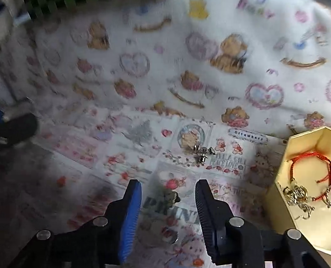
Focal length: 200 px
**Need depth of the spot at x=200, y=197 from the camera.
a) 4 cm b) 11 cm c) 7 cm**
b)

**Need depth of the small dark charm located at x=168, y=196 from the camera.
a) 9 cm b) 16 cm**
b)

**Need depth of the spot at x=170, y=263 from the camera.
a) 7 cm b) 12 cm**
b)

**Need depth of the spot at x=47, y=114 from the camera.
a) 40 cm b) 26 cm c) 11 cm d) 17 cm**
b)

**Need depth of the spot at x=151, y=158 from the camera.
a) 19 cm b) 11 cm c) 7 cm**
a)

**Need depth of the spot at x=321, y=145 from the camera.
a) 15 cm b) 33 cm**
a)

